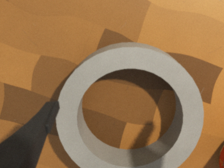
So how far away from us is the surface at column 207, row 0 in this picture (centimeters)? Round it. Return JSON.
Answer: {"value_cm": 18}
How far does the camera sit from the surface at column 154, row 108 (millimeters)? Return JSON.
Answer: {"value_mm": 205}
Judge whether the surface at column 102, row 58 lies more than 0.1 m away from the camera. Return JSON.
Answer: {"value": true}
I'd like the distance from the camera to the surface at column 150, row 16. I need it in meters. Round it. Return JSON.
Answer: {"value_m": 0.18}
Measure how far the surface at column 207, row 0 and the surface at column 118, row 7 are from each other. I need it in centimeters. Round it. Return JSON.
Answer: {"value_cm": 7}
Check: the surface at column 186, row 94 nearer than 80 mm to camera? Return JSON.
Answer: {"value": false}
